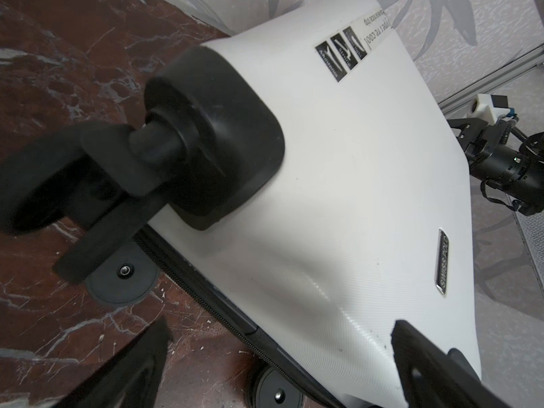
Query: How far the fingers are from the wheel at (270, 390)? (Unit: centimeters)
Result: My estimate: 24.6 cm.
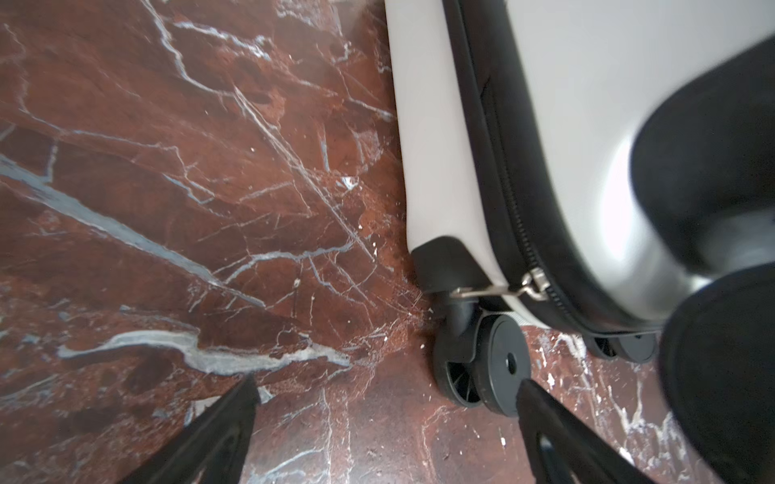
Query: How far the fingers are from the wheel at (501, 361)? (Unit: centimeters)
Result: My estimate: 10.4 cm.
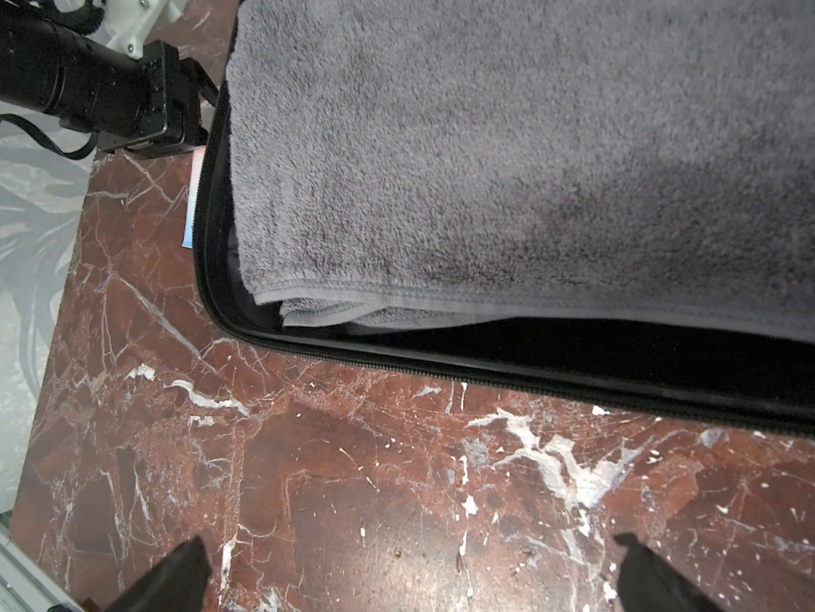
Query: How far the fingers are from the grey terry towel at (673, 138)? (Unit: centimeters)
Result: My estimate: 15.4 cm.
